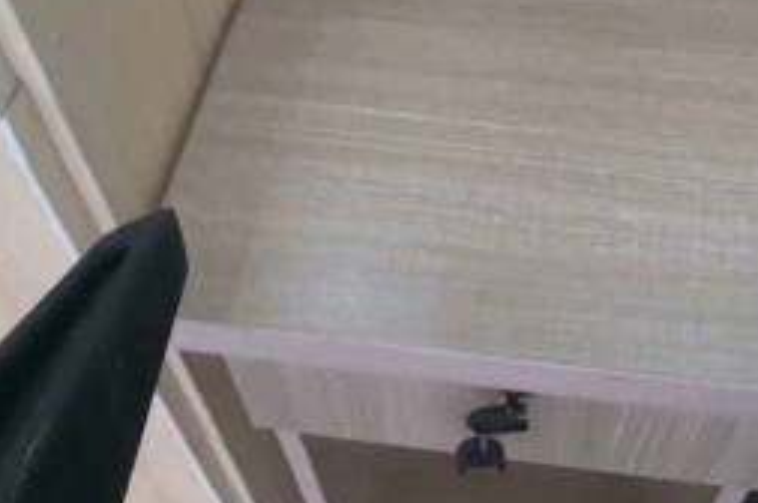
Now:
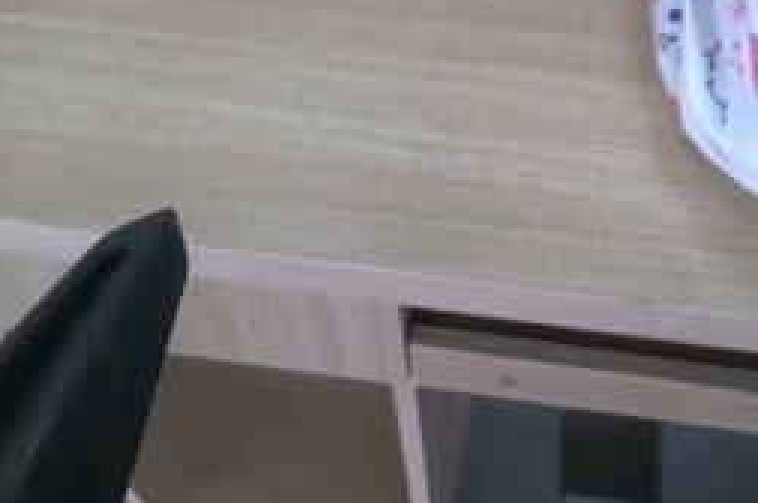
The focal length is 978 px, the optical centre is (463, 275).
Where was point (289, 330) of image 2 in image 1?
[672, 445]
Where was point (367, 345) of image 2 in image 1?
[750, 458]
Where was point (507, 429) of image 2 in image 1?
hidden
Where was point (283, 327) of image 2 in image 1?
[668, 443]
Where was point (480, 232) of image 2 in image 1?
out of view
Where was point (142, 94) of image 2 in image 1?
[537, 199]
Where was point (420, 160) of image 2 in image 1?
out of view
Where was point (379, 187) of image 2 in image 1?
out of view
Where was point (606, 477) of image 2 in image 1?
out of view
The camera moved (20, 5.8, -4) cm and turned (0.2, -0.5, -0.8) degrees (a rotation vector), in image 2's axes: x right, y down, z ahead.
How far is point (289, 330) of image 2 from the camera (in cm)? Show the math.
Match in image 1: (672, 445)
Lens distortion: small
Corrected for the turn = (672, 445) rotated by (-0.2, 0.5, 0.8) degrees = (679, 452)
Parallax in x = 679 - 289 = 390 px
Pixels from centre = 679 - 463 = 216 px
Depth = (focal length * move right - pixels from centre * move ahead) / parallax = (978 * 20 - 216 * (-4)) / 390 = (19560 - (-864)) / 390 = 20424 / 390 = 52.4 cm
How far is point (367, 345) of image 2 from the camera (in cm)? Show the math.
Match in image 1: (750, 458)
Lens distortion: small
Corrected for the turn = (750, 458) rotated by (-0.2, 0.5, 0.8) degrees = (757, 466)
Parallax in x = 757 - 367 = 390 px
Pixels from centre = 757 - 463 = 294 px
Depth = (focal length * move right - pixels from centre * move ahead) / parallax = (978 * 20 - 294 * (-4)) / 390 = (19560 - (-1176)) / 390 = 20736 / 390 = 53.2 cm
